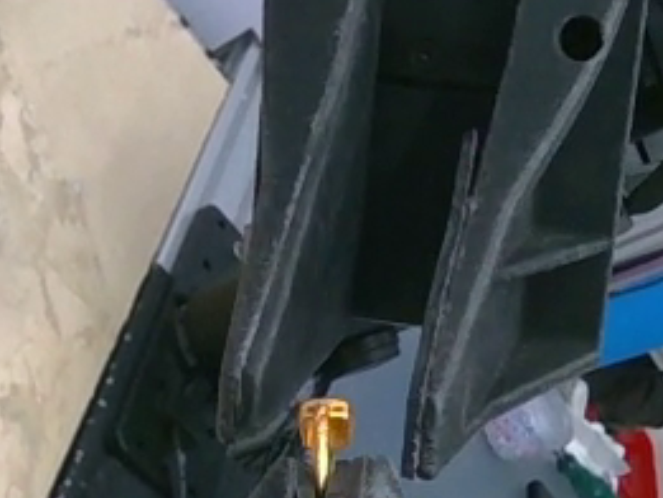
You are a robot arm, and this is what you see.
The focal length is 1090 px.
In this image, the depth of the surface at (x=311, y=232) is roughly 18.0cm.
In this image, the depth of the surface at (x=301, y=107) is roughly 18.5cm.
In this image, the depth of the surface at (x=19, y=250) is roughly 54.1cm.
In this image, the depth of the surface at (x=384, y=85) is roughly 22.1cm.
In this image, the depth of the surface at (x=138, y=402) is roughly 55.6cm.
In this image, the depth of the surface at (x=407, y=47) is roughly 21.8cm.
